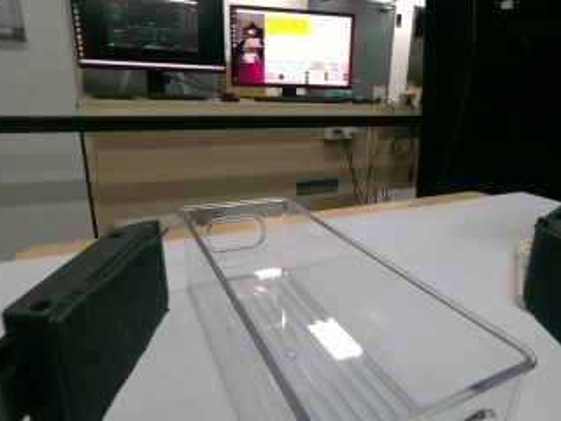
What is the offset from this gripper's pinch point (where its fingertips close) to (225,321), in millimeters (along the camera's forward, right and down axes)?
(94, -46, 52)

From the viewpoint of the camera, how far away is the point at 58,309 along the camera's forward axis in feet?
0.201

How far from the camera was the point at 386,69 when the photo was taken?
3861 mm

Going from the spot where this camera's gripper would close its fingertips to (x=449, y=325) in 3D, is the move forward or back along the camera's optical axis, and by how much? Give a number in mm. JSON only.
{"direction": "forward", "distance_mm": 66}

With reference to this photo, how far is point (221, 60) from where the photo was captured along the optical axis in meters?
1.802

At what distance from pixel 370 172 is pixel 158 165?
0.989m

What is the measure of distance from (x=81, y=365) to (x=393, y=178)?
1.980m

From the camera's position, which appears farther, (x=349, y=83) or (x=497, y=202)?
(x=349, y=83)

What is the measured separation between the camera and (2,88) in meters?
1.168

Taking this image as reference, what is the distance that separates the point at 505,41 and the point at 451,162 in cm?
50.8

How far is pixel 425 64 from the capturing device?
4.756ft

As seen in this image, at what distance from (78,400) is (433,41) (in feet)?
5.374

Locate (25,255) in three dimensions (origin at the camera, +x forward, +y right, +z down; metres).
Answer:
(0.463, -0.298, 0.052)

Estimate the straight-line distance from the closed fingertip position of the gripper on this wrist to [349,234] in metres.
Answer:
0.375

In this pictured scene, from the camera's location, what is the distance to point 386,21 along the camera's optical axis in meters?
3.707

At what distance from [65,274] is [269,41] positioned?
1929 millimetres

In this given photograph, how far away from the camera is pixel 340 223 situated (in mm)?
513

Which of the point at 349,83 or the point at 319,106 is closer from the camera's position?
the point at 319,106

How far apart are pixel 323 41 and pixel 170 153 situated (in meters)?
0.974

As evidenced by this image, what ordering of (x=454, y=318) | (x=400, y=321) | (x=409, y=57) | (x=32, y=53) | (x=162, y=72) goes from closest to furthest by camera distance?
(x=454, y=318) < (x=400, y=321) < (x=32, y=53) < (x=162, y=72) < (x=409, y=57)

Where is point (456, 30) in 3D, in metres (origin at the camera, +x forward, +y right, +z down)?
(1.399, 0.671, -0.685)

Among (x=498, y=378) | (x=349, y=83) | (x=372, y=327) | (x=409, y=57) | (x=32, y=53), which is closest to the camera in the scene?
(x=498, y=378)

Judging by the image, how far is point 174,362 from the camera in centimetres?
25.8

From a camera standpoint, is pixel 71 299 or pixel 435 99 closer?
pixel 71 299

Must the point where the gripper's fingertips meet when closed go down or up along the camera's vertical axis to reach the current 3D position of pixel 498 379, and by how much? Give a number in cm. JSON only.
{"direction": "down", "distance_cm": 5.4}

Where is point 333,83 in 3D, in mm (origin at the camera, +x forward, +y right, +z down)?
(1964, 280, -663)

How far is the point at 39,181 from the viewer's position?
4.196ft
